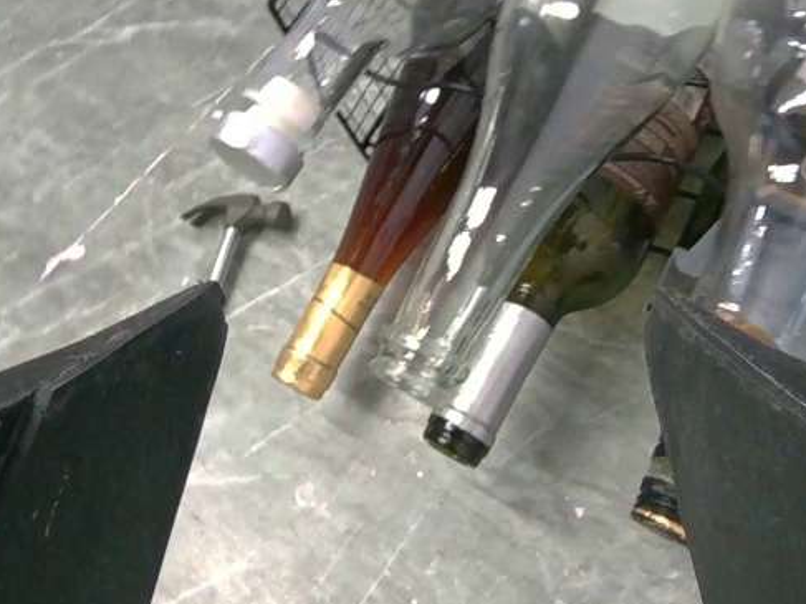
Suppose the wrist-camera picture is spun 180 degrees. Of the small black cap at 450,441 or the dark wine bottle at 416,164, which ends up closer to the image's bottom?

The dark wine bottle.

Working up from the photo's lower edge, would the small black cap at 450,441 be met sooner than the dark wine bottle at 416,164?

Yes.

